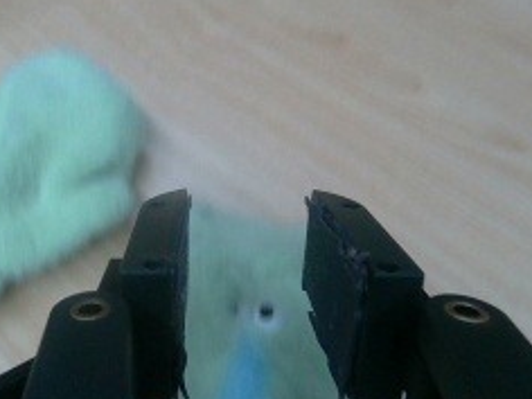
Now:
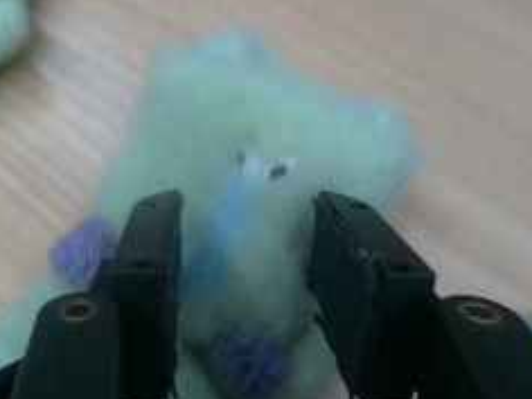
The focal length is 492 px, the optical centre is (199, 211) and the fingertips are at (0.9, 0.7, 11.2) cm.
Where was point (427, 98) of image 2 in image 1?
[465, 279]
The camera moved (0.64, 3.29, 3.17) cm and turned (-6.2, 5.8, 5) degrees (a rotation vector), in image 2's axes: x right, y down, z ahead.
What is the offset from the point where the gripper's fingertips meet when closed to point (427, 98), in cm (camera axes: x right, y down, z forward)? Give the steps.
Match in image 1: (465, 279)
Lens distortion: small
With the camera's turn undone = (465, 279) rotated by (6.2, -5.8, -5) degrees = (405, 203)
Shift in y = 203 − 98 = 105 px
Pixels from centre = 203 − 211 = -8 px
Depth = (focal length × move down − pixels from centre × move ahead) / shift = (492 × 3.29 − (-8) × 3.17) / 105 = (1618.68 − (-25.36)) / 105 = 1644.04 / 105 = 15.7 cm
Right of the camera = (x − centre x) × depth / focal length = (427 − 199) × 15.7 / 492 = 7.3 cm
Down from the camera = (y − centre y) × depth / focal length = (98 − 211) × 15.7 / 492 = -3.6 cm
From the fingertips = (right, down, depth) − fingertips = (7.3, -3.6, 15.7) − (0.9, 0.7, 11.2) = (6.4, -4.3, 4.5) cm
Between the fingers? no
